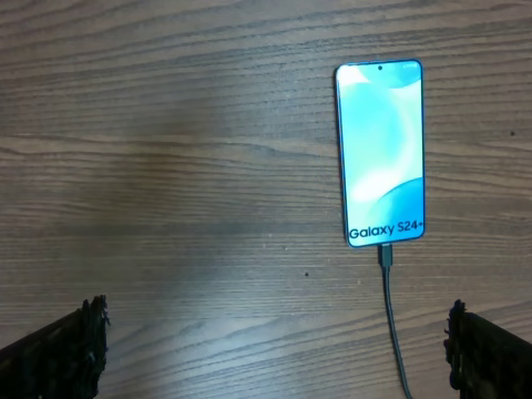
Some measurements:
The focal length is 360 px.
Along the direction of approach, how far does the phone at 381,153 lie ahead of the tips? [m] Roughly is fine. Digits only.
0.23

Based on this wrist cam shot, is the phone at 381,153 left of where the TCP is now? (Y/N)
N

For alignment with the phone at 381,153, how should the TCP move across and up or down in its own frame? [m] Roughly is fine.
right: 0.09; down: 0.03

